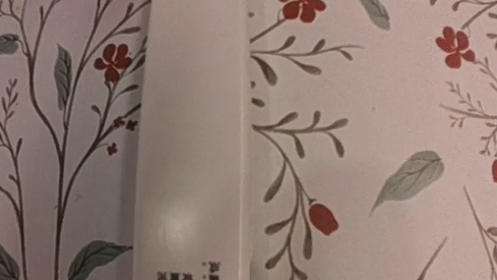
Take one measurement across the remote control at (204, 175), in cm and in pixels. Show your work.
Real span ≈ 2.7 cm
Opposite edges: (136, 175), (248, 176)
Span in the image = √((248 − 136)² + (176 − 175)²) = 112 px
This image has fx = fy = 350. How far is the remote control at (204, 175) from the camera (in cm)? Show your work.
Distance from the camera = focal length × real span / span in the image = 350 × 2.7 / 112 = 8.4 cm
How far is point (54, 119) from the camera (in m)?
0.121
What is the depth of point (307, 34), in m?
0.113
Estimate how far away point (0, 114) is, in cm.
12.6
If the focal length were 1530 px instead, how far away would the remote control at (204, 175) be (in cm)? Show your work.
Distance from the camera = focal length × real span / span in the image = 1530 × 2.7 / 112 = 36.9 cm
